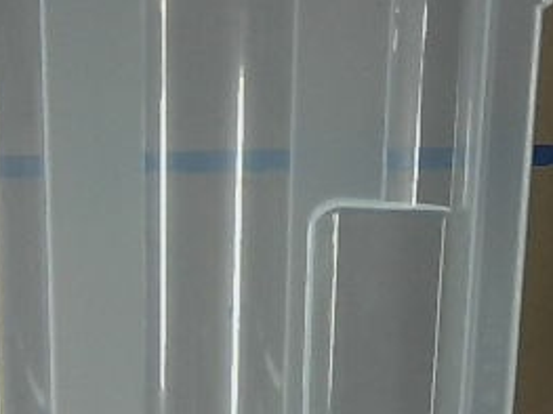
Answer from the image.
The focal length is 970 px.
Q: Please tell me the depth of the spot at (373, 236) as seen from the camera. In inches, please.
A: 17.4 in
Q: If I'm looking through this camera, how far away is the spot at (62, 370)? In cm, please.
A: 46.5 cm
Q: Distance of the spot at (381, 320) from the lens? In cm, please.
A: 45.3 cm
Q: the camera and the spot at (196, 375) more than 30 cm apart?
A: yes
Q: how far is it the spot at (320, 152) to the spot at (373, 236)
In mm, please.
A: 46 mm
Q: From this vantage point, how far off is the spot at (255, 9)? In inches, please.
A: 16.5 in
